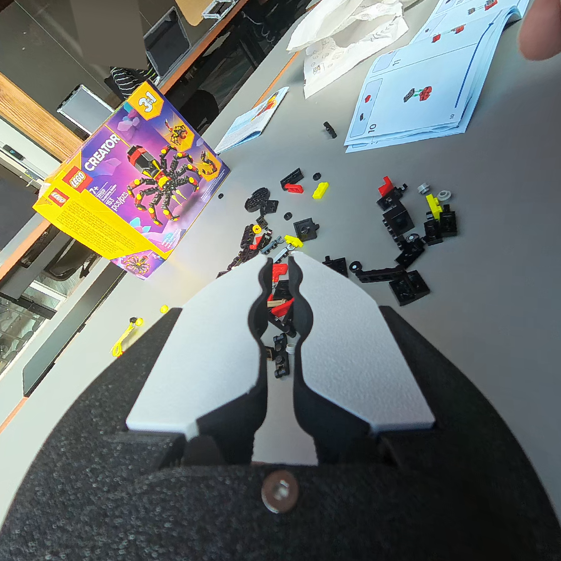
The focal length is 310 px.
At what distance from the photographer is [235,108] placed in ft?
2.05

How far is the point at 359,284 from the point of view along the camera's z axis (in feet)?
0.63

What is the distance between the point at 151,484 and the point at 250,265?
7.5cm

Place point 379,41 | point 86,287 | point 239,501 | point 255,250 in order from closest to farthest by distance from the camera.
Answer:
1. point 239,501
2. point 255,250
3. point 379,41
4. point 86,287

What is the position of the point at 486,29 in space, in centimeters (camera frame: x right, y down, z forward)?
(15.0, -18.3, 22.3)

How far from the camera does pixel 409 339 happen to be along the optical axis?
0.273ft

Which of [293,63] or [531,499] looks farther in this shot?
[293,63]

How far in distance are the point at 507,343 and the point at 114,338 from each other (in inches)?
14.56

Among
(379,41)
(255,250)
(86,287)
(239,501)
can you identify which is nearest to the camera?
(239,501)

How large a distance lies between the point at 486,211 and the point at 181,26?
2.40m

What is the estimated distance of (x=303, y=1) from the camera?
2.99 metres

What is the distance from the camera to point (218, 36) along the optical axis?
1784 millimetres

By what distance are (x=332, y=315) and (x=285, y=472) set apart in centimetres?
4.7

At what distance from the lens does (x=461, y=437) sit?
0.06m

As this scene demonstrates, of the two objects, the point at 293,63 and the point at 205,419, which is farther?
the point at 293,63

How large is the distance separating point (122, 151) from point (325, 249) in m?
0.27

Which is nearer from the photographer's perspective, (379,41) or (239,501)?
(239,501)

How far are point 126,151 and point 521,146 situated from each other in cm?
36.4

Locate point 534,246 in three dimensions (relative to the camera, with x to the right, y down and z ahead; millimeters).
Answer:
(119, -16, 144)

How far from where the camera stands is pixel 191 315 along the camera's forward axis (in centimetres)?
9.1

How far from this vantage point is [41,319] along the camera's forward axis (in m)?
3.40

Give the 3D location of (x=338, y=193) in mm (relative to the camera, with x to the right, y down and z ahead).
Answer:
(49, -73, 259)

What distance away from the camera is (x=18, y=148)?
2912 millimetres
